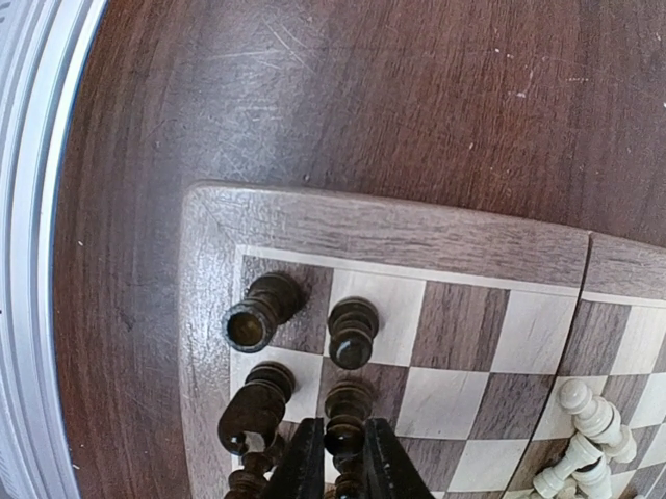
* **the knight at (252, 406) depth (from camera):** 0.091 m.
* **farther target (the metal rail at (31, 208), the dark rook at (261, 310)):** The metal rail.
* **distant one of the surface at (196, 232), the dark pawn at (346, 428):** The surface at (196, 232).
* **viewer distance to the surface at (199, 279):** 0.114 m.
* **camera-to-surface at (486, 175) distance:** 0.126 m.
